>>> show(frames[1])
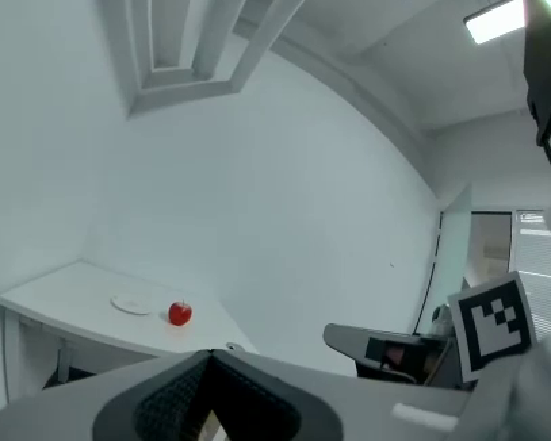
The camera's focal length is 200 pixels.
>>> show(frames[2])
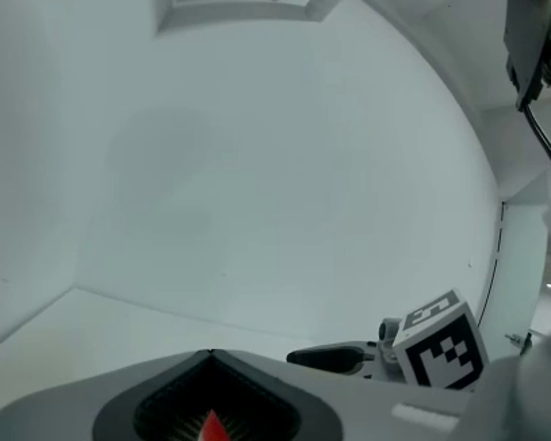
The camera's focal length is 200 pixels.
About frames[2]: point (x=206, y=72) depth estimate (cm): 52.7
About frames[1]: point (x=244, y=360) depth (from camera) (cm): 8.5
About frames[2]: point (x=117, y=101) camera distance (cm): 40.5
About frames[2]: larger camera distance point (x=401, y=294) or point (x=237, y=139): point (x=401, y=294)
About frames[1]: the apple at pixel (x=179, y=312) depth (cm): 56.6
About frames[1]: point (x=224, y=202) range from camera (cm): 108.1
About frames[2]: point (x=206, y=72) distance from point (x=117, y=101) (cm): 26.7
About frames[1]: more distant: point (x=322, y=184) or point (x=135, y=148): point (x=322, y=184)
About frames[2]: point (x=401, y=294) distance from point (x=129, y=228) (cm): 112.4
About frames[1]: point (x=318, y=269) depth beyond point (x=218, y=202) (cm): 32.0
